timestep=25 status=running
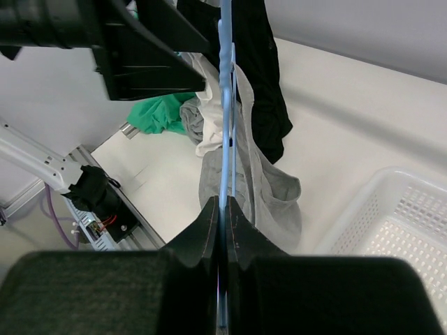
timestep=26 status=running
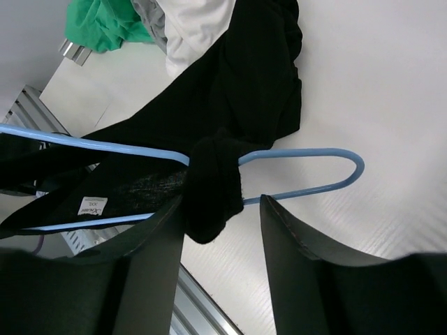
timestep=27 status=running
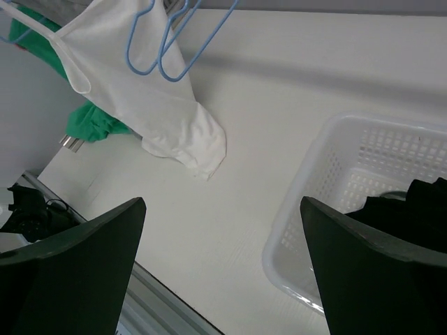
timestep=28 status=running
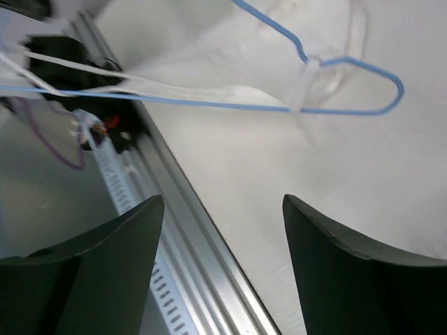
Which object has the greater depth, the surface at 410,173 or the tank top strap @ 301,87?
the tank top strap @ 301,87
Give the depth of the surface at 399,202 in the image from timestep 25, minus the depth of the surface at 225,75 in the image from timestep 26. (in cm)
17.2 cm
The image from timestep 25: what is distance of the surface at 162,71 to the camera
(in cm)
24.0 cm
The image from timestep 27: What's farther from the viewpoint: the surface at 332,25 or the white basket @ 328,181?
the surface at 332,25
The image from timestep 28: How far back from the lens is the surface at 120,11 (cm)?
56.1 cm
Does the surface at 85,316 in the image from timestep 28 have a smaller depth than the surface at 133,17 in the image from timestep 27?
yes
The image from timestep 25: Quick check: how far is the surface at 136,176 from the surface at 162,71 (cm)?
53.3 cm
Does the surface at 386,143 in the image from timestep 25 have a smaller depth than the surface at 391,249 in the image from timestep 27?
no
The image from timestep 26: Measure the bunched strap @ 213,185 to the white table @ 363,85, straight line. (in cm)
26.4 cm
